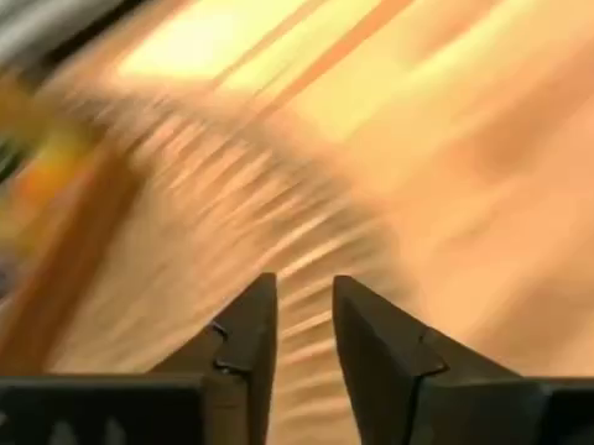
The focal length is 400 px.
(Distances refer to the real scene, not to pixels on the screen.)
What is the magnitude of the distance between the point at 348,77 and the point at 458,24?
0.264ft

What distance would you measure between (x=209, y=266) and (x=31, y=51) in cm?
20.0

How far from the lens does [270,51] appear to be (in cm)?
26.5

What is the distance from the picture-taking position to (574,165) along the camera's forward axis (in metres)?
0.234

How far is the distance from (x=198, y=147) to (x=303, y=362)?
140mm

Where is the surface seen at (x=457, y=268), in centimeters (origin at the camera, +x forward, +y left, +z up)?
(22.1, -8.6, -2.5)

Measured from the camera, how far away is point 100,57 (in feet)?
0.885

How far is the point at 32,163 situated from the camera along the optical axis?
0.194 m

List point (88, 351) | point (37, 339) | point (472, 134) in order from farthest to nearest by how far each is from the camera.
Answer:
point (472, 134)
point (88, 351)
point (37, 339)

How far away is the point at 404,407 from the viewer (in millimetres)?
65

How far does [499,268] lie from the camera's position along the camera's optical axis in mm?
220

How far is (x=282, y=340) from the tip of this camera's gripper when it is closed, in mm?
110

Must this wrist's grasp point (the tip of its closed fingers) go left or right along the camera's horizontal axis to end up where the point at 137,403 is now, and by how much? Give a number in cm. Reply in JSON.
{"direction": "left", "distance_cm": 1.8}

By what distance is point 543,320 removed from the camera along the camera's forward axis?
21.2 centimetres

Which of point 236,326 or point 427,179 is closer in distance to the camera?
point 236,326

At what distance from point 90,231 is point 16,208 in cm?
3.6

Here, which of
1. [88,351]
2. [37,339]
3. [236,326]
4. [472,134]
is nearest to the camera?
[236,326]

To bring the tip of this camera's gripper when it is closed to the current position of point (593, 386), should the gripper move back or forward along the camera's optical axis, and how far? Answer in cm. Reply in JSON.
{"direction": "back", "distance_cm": 7.3}

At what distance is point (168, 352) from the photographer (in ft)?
0.692

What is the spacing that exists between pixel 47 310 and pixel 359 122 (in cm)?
20.1

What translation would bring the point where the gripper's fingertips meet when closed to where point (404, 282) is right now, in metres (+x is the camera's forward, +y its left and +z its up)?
(0.105, -0.052, -0.012)

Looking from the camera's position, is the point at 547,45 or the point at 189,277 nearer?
the point at 189,277

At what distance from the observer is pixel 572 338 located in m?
0.209

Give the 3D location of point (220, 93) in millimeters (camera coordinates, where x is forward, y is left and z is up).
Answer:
(252, 49, 82)

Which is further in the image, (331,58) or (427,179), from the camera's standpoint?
(331,58)

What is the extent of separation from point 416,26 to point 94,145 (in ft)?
0.696

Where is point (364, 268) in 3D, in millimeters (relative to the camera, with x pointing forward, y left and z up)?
(220, -36, -25)
